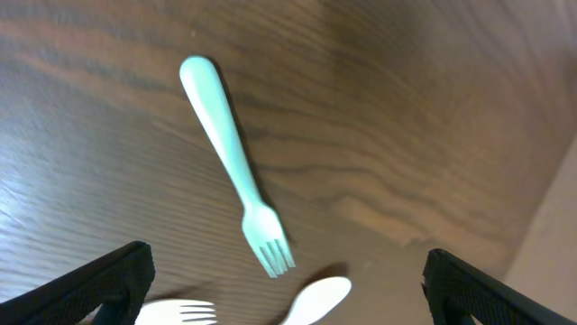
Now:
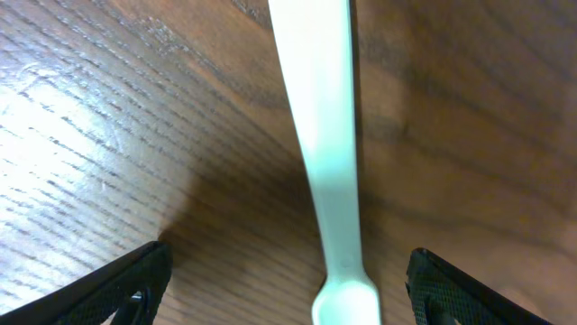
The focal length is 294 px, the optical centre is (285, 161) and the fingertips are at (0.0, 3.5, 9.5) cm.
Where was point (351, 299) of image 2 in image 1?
[262, 219]
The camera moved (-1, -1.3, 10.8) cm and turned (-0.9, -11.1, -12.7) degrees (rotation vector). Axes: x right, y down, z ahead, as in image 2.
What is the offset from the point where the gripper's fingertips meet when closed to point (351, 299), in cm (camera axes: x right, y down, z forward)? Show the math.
Match in image 1: (262, 219)
Lens distortion: small
Corrected for the turn = (262, 219) rotated by (0.9, 11.1, 12.7) degrees = (307, 214)
Shift in y = 214 - 299 = -85 px
Pixels from centre = 214 - 161 = 53 px
Depth = (focal length · move down - pixels from centre · move ahead) / shift = (294 · (-1.3) - 53 · 10.8) / (-85) = (-382.2 - 572.4) / (-85) = -954.6 / (-85) = 11.2 cm
Right of the camera = (x - centre x) · depth / focal length = (351 - 285) · 11.2 / 294 = 2.5 cm
Down from the camera = (y - centre y) · depth / focal length = (299 - 161) · 11.2 / 294 = 5.3 cm
From the fingertips = (right, down, depth) - fingertips = (2.5, 5.3, 11.2) - (0.0, 3.5, 9.5) = (2.5, 1.8, 1.7) cm
Between the fingers? no
